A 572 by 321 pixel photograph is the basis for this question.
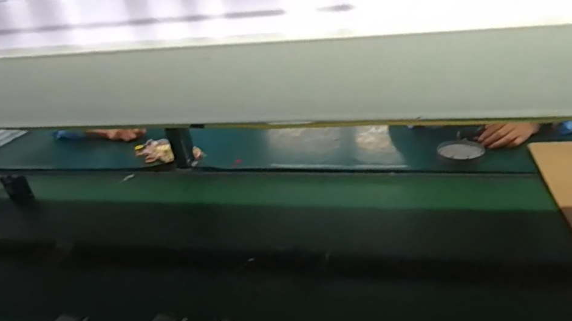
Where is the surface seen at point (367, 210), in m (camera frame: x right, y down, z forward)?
(0.179, 0.111, 0.872)

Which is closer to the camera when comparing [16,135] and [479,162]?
[479,162]

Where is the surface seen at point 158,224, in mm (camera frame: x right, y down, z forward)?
(-282, 147, 940)

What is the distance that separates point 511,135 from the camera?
0.999 meters

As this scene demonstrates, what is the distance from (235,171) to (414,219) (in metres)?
0.484

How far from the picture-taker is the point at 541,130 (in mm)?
1023

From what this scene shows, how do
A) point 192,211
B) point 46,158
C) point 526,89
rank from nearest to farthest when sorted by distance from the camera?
point 526,89
point 192,211
point 46,158

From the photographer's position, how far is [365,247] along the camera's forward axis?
79.0 centimetres

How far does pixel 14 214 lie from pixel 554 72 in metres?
1.306

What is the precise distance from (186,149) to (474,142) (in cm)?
74.9

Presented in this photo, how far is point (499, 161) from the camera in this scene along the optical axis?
94.4 centimetres

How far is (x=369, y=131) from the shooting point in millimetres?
1196

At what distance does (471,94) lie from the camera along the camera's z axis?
0.728 ft

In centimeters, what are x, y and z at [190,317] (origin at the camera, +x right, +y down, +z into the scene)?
(-15.5, 25.9, 66.6)

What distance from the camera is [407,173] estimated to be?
973 mm

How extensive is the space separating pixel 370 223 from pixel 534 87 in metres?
0.655

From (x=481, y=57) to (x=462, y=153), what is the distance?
839 mm

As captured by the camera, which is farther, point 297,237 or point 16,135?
point 16,135

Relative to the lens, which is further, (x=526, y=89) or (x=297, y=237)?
(x=297, y=237)

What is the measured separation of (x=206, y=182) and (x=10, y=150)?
841 millimetres

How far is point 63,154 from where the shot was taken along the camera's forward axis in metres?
1.495

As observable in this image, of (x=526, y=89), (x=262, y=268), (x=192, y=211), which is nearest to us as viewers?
(x=526, y=89)

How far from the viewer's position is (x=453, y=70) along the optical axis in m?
0.217
